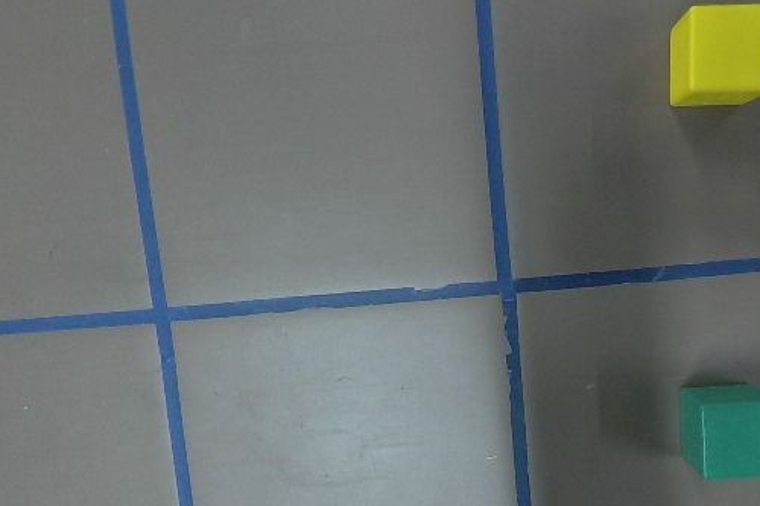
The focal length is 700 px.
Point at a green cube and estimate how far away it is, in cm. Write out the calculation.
Location: (733, 430)
Opposite edges: (728, 385), (732, 479)
Size in the image = √((732 - 728)² + (479 - 385)²) = 94 px
Real size ≈ 6.2 cm
Distance = focal length × real size / size in the image = 700 × 6.2 / 94 = 46.2 cm
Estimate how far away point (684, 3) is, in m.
0.457
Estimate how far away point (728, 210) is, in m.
0.473
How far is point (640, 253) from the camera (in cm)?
47.7
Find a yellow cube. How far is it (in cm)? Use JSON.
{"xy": [722, 53], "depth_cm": 41.4}
